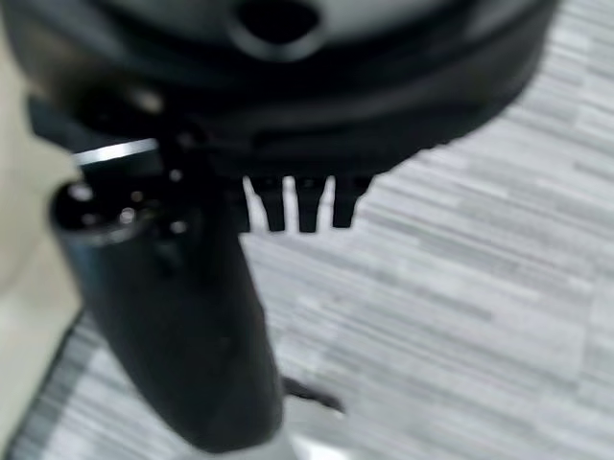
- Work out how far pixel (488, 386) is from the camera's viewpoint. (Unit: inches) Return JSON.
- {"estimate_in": 21.2}
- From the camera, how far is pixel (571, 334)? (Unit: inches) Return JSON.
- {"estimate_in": 21.7}
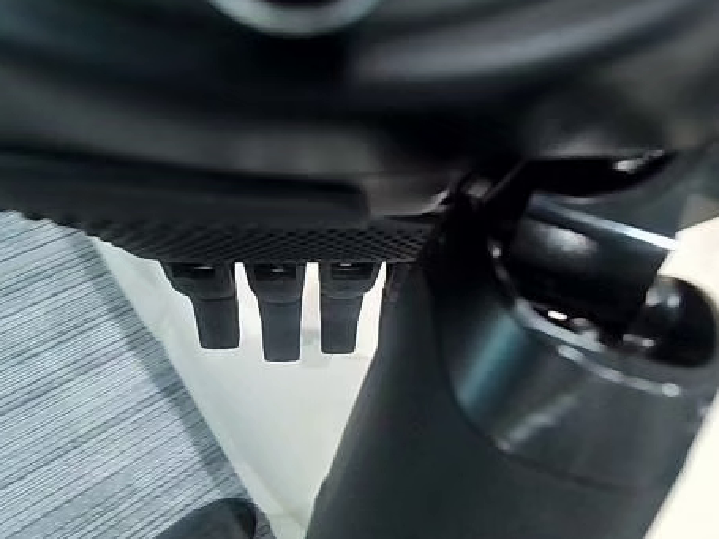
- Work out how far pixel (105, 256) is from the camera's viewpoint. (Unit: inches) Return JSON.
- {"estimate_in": 24.7}
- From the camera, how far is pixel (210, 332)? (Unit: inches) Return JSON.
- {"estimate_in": 6.0}
